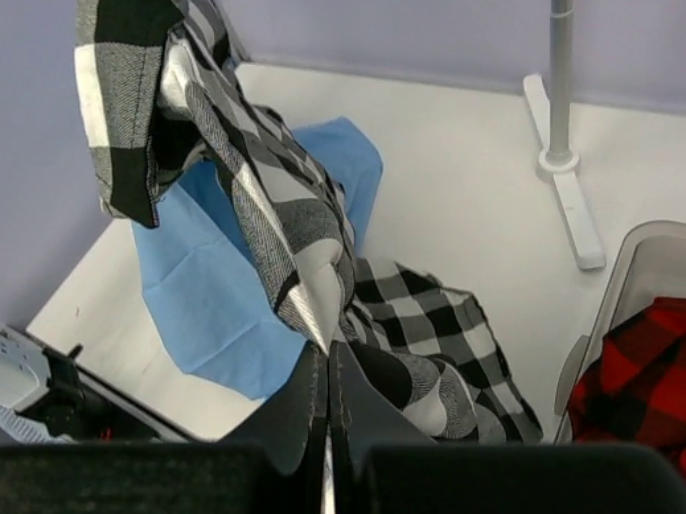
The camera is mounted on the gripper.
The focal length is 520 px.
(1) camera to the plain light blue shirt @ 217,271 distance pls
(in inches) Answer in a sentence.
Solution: Looking through the camera, the plain light blue shirt @ 217,271 is about 21.1 inches away.
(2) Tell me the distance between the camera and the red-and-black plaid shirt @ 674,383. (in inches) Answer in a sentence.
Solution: The red-and-black plaid shirt @ 674,383 sits 16.2 inches from the camera.
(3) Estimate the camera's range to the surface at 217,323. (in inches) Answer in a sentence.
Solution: The surface at 217,323 lies at roughly 22.4 inches from the camera.
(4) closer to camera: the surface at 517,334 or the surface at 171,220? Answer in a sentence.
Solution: In the depth comparison of the surface at 517,334 and the surface at 171,220, the closer one is the surface at 171,220.
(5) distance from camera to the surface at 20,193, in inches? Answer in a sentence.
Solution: The distance between the lens and the surface at 20,193 is 34.0 inches.
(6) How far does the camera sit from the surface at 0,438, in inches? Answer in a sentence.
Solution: The camera is separated from the surface at 0,438 by 30.5 inches.
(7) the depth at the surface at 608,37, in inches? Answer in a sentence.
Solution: Seen from the camera, the surface at 608,37 lies at a depth of 29.4 inches.
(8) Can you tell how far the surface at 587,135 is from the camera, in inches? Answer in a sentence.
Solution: The surface at 587,135 lies at roughly 31.1 inches from the camera.
